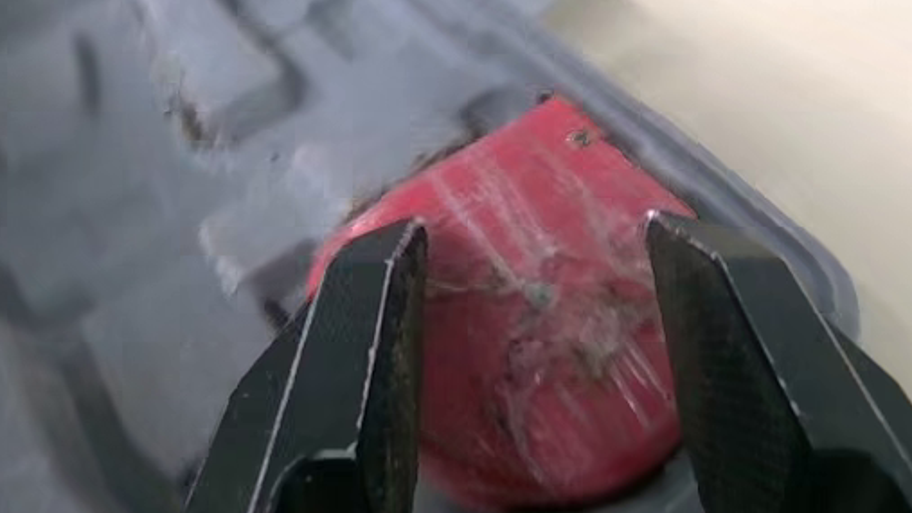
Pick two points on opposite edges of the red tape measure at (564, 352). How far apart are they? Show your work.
Physical size ~ 5.5 cm
Edges: (440, 160), (645, 476)
Apparent size = sqrt((645 - 440)**2 + (476 - 160)**2) = 377 px
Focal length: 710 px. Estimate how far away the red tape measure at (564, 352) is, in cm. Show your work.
Distance = focal length * physical size / apparent size = 710 * 5.5 / 377 = 10.4 cm
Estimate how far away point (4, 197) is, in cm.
13.7
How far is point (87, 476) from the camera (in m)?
0.101
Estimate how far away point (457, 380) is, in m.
0.095
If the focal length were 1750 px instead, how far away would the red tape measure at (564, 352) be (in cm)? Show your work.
Distance = focal length * physical size / apparent size = 1750 * 5.5 / 377 = 25.5 cm
